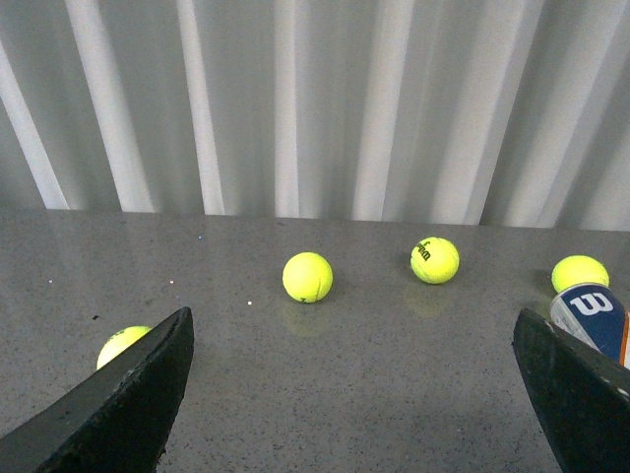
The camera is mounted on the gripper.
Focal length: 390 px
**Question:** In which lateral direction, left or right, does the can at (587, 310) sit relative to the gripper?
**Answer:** right

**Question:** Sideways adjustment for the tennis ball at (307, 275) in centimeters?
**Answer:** left by 1.7

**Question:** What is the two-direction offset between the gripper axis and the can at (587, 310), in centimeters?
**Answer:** right by 27.9, down by 19.8

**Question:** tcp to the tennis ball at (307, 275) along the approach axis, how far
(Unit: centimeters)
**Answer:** 34.1

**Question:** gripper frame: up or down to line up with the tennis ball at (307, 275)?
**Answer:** down

